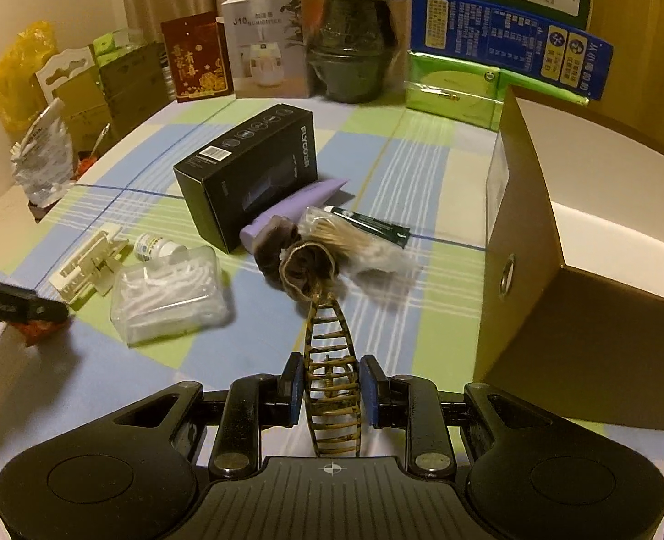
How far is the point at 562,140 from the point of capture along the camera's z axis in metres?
0.264

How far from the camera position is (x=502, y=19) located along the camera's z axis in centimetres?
31.2

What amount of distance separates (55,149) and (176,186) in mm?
922

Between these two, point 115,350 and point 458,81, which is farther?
point 458,81

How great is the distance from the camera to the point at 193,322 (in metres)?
0.223

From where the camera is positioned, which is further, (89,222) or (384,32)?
(384,32)

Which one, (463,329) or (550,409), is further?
(463,329)

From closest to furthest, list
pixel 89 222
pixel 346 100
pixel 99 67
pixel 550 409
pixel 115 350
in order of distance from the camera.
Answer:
1. pixel 550 409
2. pixel 115 350
3. pixel 89 222
4. pixel 346 100
5. pixel 99 67

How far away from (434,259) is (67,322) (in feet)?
1.054

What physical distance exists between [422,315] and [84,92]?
49.22 inches

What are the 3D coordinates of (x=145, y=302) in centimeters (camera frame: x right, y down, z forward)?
(-13.2, 2.2, 21.7)

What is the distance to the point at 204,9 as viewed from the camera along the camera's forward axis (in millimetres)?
1156

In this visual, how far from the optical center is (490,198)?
0.282m

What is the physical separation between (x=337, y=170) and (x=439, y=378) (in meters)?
0.246

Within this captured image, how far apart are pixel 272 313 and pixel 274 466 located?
188mm

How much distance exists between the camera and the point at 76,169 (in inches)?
35.35

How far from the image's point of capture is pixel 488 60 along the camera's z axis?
36.5cm

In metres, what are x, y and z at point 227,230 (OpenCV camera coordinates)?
(-0.084, -0.033, 0.269)

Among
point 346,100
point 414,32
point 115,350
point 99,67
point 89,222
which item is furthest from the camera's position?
point 99,67

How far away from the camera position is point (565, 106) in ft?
0.791

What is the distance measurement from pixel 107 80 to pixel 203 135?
821 mm

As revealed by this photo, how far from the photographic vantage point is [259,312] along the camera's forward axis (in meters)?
0.241

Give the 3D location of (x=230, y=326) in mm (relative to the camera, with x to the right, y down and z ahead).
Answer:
(-72, 40, 232)
